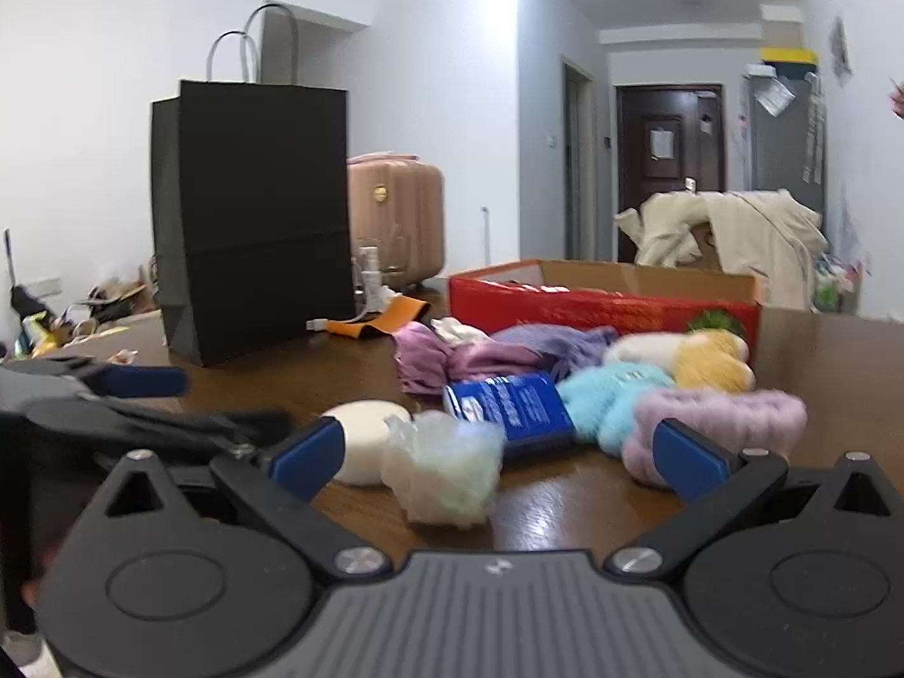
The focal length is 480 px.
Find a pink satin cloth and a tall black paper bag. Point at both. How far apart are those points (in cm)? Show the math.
Pink satin cloth: at (429, 366), depth ≈ 38.3 cm
Tall black paper bag: at (249, 162), depth ≈ 48.8 cm
Offset in the image plane ≈ 32.9 cm
Depth offset = 48.8 - 38.3 = 10.5 cm
Total distance = √(offset in the image plane² + depth offset²) = √(32.9² + 10.5²) = 34.5 cm
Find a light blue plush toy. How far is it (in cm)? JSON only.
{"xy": [599, 397], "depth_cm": 31.9}
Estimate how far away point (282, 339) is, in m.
0.557
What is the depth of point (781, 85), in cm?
242.5
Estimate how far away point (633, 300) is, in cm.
42.9
